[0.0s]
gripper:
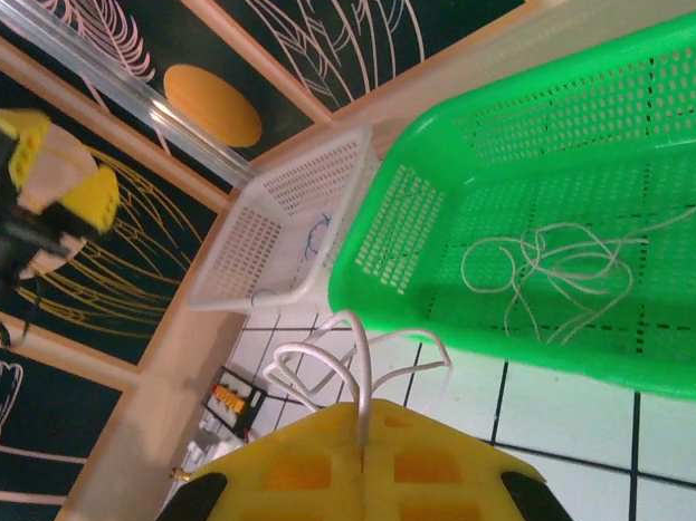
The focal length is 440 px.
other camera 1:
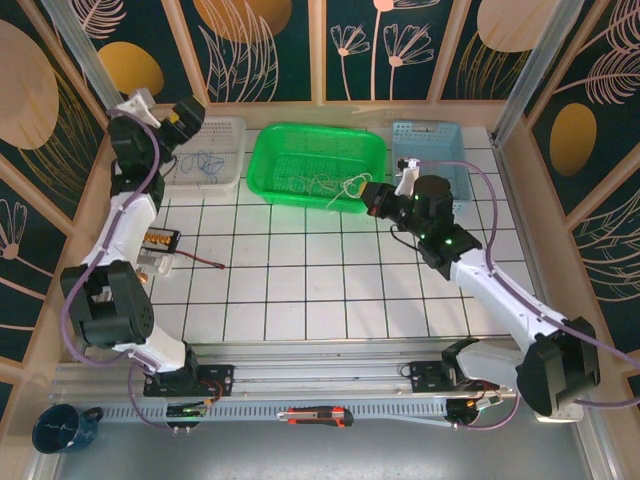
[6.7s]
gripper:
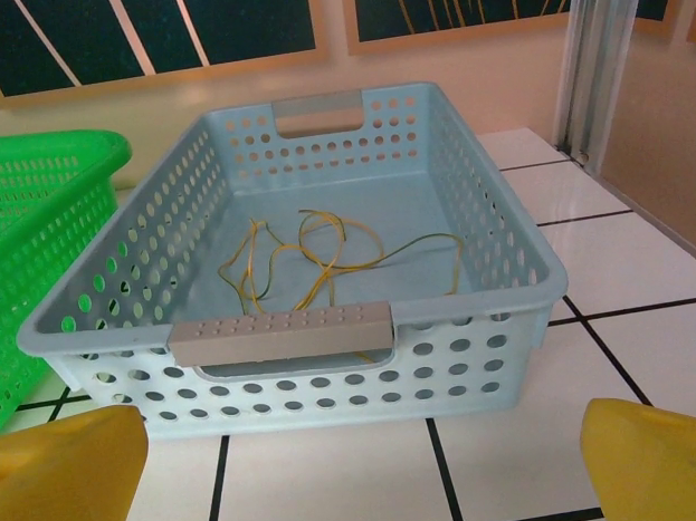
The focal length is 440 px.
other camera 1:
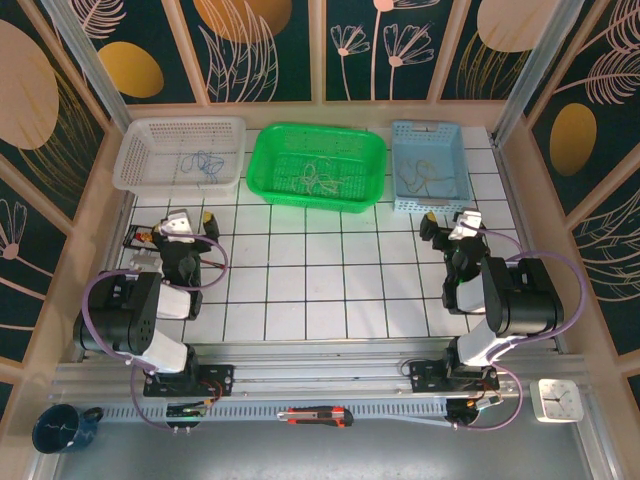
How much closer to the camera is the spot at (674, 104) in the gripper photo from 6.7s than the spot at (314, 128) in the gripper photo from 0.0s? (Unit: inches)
13.7
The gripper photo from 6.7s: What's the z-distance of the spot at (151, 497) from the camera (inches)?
7.7
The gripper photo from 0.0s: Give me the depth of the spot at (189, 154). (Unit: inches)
32.4
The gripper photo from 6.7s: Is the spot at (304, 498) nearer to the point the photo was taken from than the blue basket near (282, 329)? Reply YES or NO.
NO
